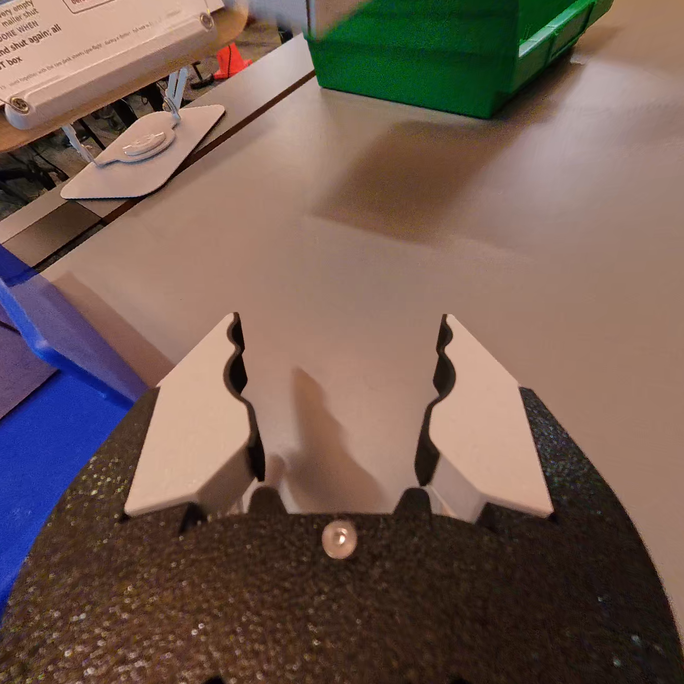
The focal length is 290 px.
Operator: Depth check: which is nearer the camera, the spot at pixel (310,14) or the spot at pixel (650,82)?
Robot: spot at pixel (310,14)
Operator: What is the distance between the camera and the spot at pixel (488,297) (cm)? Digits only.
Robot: 19
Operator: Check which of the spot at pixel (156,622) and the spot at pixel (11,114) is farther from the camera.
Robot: spot at pixel (11,114)
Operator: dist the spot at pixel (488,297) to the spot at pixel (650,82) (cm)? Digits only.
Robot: 31
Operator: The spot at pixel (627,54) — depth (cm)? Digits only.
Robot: 31
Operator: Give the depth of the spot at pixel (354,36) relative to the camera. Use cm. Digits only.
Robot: 33
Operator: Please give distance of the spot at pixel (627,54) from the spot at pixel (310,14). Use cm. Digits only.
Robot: 41
